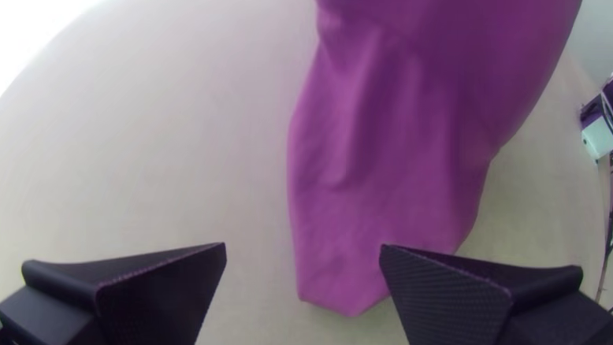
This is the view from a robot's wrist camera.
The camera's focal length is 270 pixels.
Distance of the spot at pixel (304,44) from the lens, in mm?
215
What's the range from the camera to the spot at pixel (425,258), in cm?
7.5
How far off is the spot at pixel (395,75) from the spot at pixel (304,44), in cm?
11.2
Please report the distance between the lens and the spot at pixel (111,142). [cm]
16.8
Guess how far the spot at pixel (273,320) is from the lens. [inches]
5.4
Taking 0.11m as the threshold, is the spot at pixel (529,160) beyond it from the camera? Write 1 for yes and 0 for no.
1
